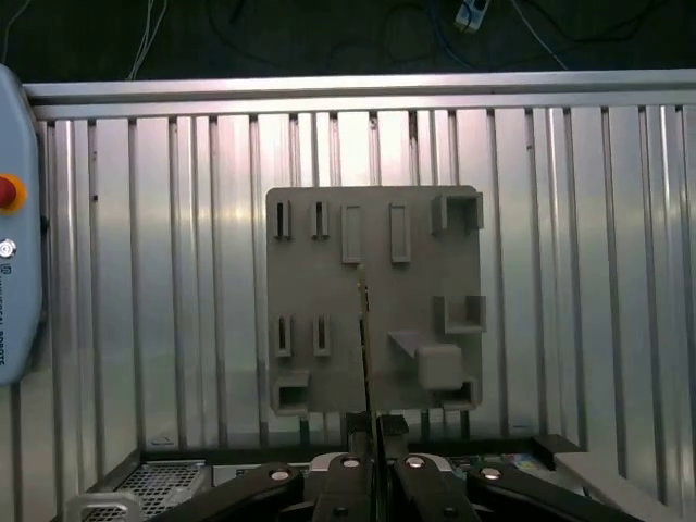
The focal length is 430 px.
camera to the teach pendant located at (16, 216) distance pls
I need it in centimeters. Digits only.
38.3
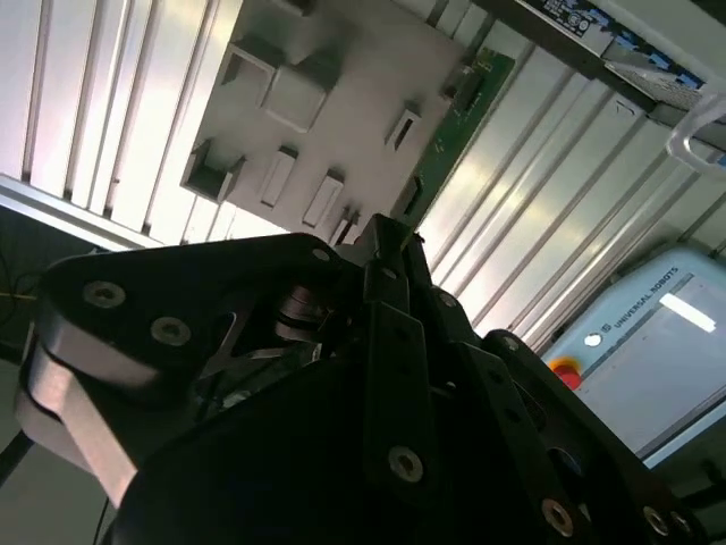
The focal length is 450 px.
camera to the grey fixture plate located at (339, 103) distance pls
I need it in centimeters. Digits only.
37.8
